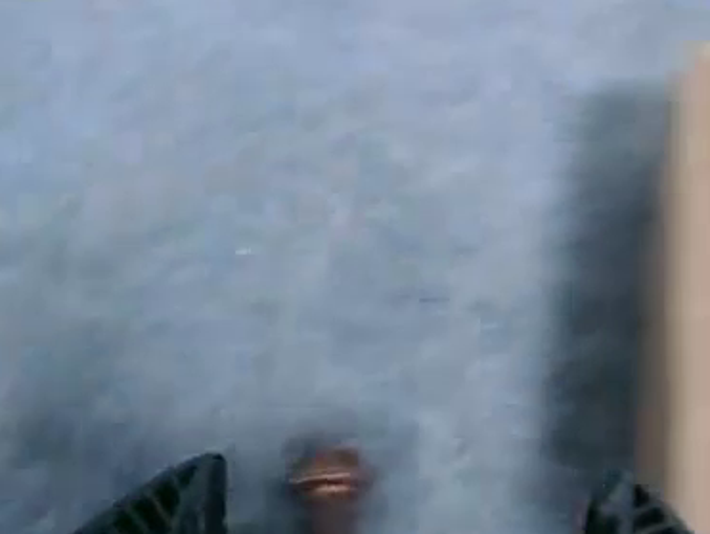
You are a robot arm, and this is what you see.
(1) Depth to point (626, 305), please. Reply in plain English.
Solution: That's 0.23 meters.
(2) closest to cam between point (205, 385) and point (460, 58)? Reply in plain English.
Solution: I'd say point (205, 385).
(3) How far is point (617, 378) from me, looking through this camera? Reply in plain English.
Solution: It's 0.22 meters away.
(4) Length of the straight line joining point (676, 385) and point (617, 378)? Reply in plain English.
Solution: 0.05 meters or so.
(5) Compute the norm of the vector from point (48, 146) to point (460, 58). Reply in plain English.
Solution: Best guess: 0.14 meters.
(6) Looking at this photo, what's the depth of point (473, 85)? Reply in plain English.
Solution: I'd estimate 0.29 meters.
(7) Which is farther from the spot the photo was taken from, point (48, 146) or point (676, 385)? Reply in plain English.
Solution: My answer is point (48, 146).
